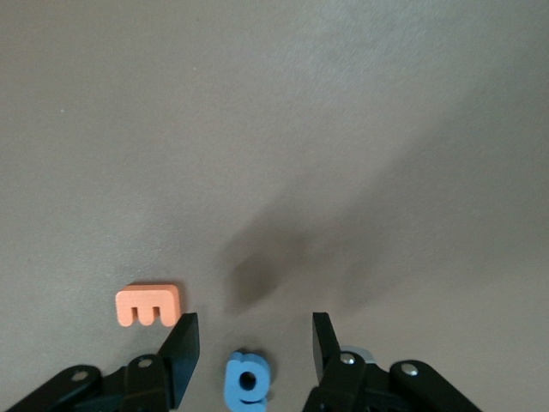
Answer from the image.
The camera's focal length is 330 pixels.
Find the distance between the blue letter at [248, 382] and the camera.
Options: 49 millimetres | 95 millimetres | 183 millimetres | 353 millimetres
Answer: 183 millimetres
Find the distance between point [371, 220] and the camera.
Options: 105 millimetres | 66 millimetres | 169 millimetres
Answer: 169 millimetres
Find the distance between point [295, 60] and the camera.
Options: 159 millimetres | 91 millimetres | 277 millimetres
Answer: 159 millimetres
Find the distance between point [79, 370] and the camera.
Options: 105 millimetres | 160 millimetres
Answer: 105 millimetres
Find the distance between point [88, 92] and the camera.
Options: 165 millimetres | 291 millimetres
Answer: 165 millimetres
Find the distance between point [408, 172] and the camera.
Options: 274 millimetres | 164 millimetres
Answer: 164 millimetres
